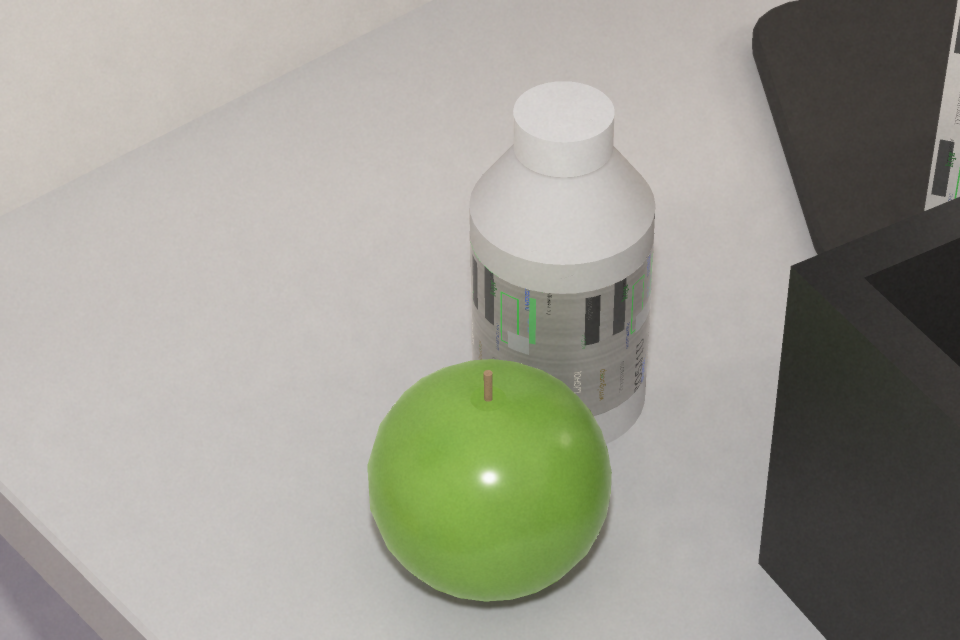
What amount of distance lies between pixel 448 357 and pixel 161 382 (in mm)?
96

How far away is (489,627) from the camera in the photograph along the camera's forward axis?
0.66 metres

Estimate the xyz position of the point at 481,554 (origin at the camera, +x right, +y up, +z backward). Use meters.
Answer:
(0.000, -0.066, -0.627)

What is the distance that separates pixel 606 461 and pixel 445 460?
0.05 m

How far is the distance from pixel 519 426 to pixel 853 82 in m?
0.28

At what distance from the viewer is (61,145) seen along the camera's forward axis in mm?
807

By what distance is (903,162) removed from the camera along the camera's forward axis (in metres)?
0.81

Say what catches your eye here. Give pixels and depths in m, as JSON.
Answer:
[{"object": "bottle", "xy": [566, 253], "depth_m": 0.658}]

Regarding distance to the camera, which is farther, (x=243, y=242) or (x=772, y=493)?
(x=243, y=242)

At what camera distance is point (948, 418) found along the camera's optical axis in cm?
55.3

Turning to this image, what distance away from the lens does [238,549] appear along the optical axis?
2.242ft

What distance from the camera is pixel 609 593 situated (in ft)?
2.19

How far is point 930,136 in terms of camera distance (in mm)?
817

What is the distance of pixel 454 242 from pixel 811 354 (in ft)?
0.71

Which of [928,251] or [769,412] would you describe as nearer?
[928,251]

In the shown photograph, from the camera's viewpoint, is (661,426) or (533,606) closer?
(533,606)

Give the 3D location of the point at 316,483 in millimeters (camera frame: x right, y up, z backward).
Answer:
(-52, -52, -704)

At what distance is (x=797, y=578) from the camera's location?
0.66 meters
